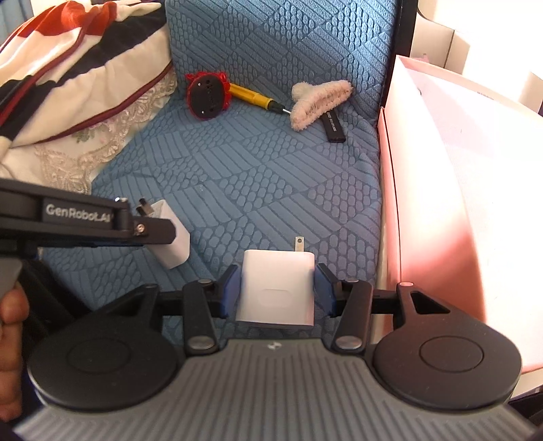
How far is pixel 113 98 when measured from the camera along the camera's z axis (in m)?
0.27

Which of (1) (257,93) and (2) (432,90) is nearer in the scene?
(2) (432,90)

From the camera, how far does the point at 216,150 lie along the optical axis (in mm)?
310

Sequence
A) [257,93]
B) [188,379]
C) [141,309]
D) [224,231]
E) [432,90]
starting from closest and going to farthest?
1. [188,379]
2. [141,309]
3. [224,231]
4. [432,90]
5. [257,93]

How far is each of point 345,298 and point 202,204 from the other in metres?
0.20

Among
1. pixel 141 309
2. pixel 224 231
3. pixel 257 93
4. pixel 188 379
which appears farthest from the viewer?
pixel 257 93

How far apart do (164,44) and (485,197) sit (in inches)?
21.73

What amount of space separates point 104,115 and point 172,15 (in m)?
0.20

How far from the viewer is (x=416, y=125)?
0.18m

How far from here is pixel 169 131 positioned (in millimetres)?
339

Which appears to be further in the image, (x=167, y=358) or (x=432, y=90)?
(x=432, y=90)

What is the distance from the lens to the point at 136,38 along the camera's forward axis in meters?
0.28

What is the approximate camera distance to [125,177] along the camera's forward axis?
285 mm

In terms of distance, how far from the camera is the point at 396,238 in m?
0.20

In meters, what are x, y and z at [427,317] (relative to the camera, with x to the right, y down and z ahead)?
(0.046, 0.033, 0.061)

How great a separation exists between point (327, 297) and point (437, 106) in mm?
332

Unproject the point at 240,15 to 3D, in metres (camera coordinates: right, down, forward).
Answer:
(-0.052, -0.284, 0.289)

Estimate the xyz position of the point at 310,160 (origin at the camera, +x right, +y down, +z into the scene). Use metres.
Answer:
(0.041, -0.055, 0.295)

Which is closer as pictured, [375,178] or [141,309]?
[141,309]

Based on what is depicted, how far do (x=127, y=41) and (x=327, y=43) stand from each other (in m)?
0.30

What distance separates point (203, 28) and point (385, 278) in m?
0.42

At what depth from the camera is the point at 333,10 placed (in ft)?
0.83

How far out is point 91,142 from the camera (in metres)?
0.27
